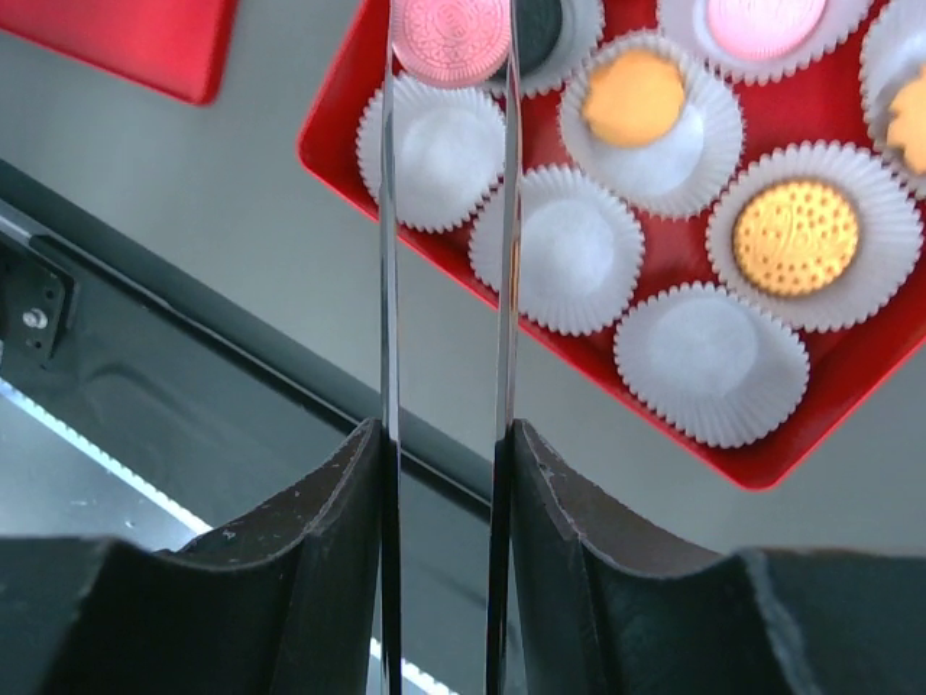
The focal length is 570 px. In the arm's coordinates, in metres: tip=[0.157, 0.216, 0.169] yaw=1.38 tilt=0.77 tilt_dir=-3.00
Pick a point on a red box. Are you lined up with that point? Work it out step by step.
Red box: at (815, 104)
Going straight down, the gripper lands at: (542, 346)
Offset right in the image ≈ 0.115 m
Offset up in the image ≈ 0.111 m
Image right, in the arm's axes = (cos(yaw), sin(yaw)) = (cos(1.38), sin(1.38)) = (0.190, 0.982)
Image up, in the arm's axes = (-sin(yaw), cos(yaw)) = (-0.982, 0.190)
Move = offset right · image right + offset up · image up = 0.115 · (0.190, 0.982) + 0.111 · (-0.982, 0.190) = (-0.087, 0.134) m
New position = tip + move = (0.157, 0.216) + (-0.087, 0.134) = (0.070, 0.350) m
Length of the move = √((-0.087)² + 0.134²) = 0.160 m
Lined up (within 0.02 m)? 0.160 ≥ 0.02, so no
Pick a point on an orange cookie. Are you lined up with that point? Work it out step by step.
Orange cookie: at (796, 235)
Going straight down, the gripper lands at: (542, 346)
Offset right in the image ≈ 0.110 m
Offset up in the image ≈ 0.056 m
Image right, in the arm's axes = (cos(yaw), sin(yaw)) = (cos(1.38), sin(1.38)) = (0.190, 0.982)
Image up, in the arm's axes = (-sin(yaw), cos(yaw)) = (-0.982, 0.190)
Move = offset right · image right + offset up · image up = 0.110 · (0.190, 0.982) + 0.056 · (-0.982, 0.190) = (-0.034, 0.119) m
New position = tip + move = (0.157, 0.216) + (-0.034, 0.119) = (0.123, 0.335) m
Length of the move = √((-0.034)² + 0.119²) = 0.124 m
Lined up (within 0.02 m)? 0.124 ≥ 0.02, so no
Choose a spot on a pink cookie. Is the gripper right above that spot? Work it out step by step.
Pink cookie: at (757, 29)
Going straight down, the gripper lands at: (542, 346)
Offset right in the image ≈ 0.089 m
Offset up in the image ≈ 0.140 m
Image right, in the arm's axes = (cos(yaw), sin(yaw)) = (cos(1.38), sin(1.38)) = (0.190, 0.982)
Image up, in the arm's axes = (-sin(yaw), cos(yaw)) = (-0.982, 0.190)
Move = offset right · image right + offset up · image up = 0.089 · (0.190, 0.982) + 0.140 · (-0.982, 0.190) = (-0.121, 0.114) m
New position = tip + move = (0.157, 0.216) + (-0.121, 0.114) = (0.036, 0.330) m
Length of the move = √((-0.121)² + 0.114²) = 0.166 m
Lined up (within 0.02 m)? 0.166 ≥ 0.02, so no
